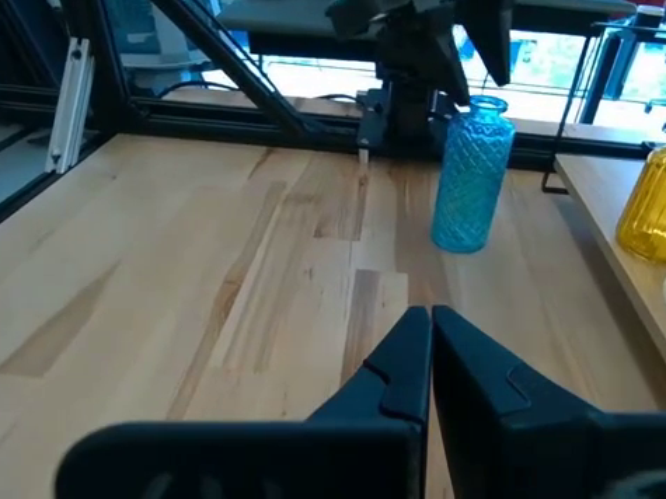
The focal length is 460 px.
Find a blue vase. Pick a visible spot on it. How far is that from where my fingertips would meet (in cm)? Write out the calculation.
Where the fingertips would meet: pixel (432, 324), depth ≈ 10.9 cm
Blue vase: pixel (481, 129), depth ≈ 35.4 cm
Ahead = object depth − fingertip depth = 35.4 − 10.9 = 24.5 cm
Right of the fingertips ≈ 6.2 cm
Down from the fingertips ≈ -11.0 cm
Total distance = √(ahead² + right² + down²) = √(24.5² + 6.2² + (-11.0)²) = 27.6 cm
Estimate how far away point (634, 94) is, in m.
3.23
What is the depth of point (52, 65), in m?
2.18
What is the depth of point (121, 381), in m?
0.28
